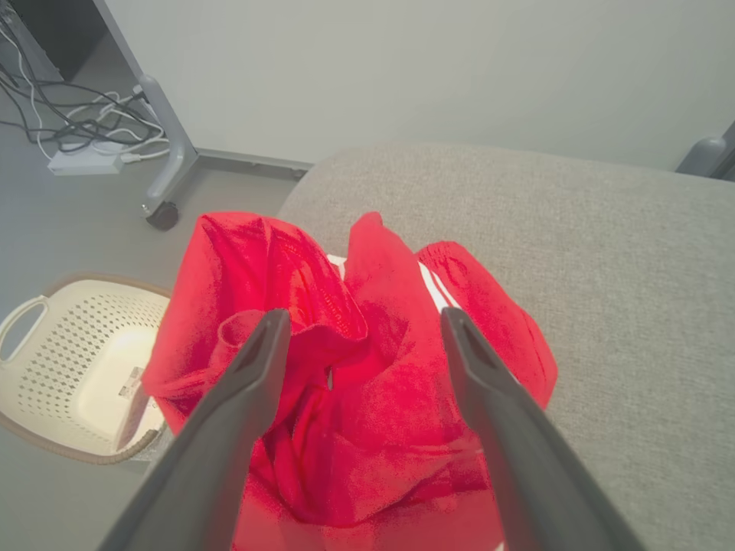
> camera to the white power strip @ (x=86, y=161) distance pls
95.0 centimetres
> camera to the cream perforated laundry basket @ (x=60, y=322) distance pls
62.4 centimetres
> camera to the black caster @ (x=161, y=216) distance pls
79.0 centimetres
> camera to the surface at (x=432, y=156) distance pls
34.3 centimetres
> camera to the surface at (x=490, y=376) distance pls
7.5 centimetres
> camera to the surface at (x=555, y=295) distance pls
24.0 centimetres
